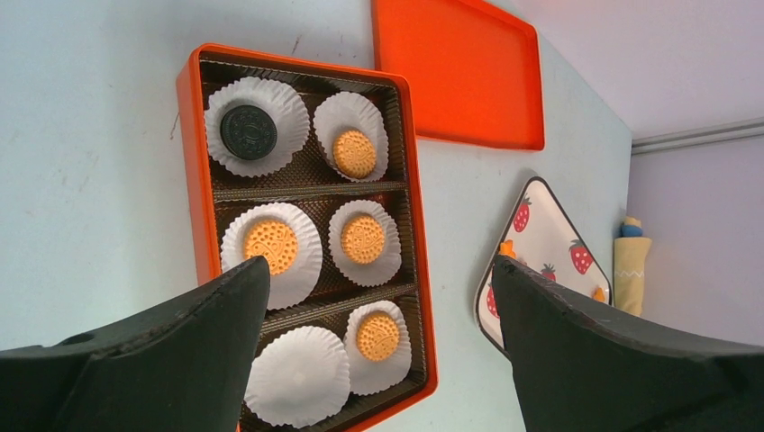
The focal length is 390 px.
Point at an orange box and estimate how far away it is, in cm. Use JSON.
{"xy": [213, 54], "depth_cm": 27.9}
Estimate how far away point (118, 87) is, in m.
0.282
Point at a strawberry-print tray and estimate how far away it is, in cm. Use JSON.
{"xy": [550, 247], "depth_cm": 63.1}
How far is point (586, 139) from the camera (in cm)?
73.2
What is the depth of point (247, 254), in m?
0.321
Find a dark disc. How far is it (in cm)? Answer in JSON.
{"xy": [248, 126], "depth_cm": 32.5}
